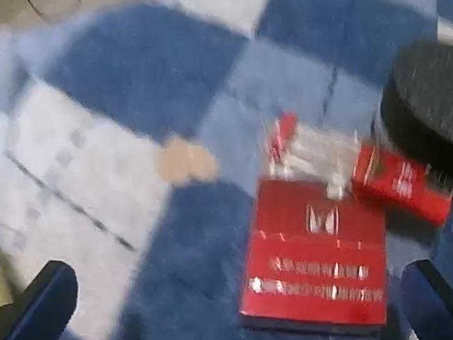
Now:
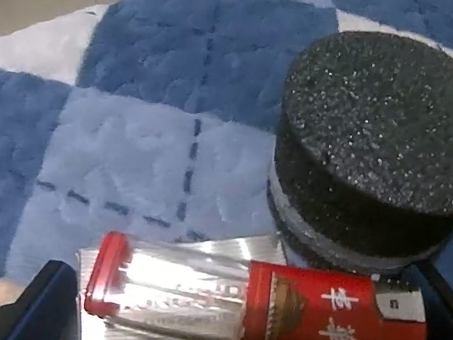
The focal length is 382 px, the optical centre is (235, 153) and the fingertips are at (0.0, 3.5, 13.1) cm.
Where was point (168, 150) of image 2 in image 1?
[314, 86]
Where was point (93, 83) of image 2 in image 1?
[265, 35]
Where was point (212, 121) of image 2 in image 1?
[344, 74]
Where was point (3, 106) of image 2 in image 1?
[195, 39]
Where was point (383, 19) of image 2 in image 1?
out of view
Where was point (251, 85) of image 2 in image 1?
[371, 57]
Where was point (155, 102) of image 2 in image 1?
[307, 55]
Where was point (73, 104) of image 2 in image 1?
[251, 46]
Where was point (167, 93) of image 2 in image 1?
[316, 51]
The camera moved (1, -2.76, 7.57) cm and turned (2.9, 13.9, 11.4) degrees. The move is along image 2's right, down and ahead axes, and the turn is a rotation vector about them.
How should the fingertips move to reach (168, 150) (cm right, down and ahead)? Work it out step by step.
In image 1: (314, 86)
Lens distortion: small
Without the rotation = (314, 86) rotated by (-2.9, -13.9, -11.4) degrees = (208, 102)
Parallax in y = 102 - 150 = -48 px
Pixels from centre = 102 - 153 = -51 px
Depth = (focal length * move down - pixels from centre * move ahead) / parallax = (382 * (-2.76) - (-51) * 7.57) / (-48) = (-1054.32 - (-386.07)) / (-48) = -668.25 / (-48) = 13.9 cm
Right of the camera = (x - centre x) * depth / focal length = (168 - 235) * 13.9 / 382 = -2.4 cm
Down from the camera = (y - centre y) * depth / focal length = (150 - 153) * 13.9 / 382 = -0.1 cm
From the fingertips = (right, down, depth) - fingertips = (-2.4, -0.1, 13.9) - (0.0, 3.5, 13.1) = (-2.4, -3.6, 0.8) cm
If I closed now, would that point be between the fingertips? no
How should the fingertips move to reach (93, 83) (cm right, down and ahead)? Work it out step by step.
In image 1: (265, 35)
Lens distortion: too large to triangulate
Depth by eye ≈ 15.2 cm
Right of the camera ≈ -6.0 cm
Down from the camera ≈ -2.9 cm
From the fingertips = (right, down, depth) - fingertips = (-6.0, -2.9, 15.2) - (0.0, 3.5, 13.1) = (-6.0, -6.4, 2.1) cm
If I closed now, would that point be between the fingertips? no
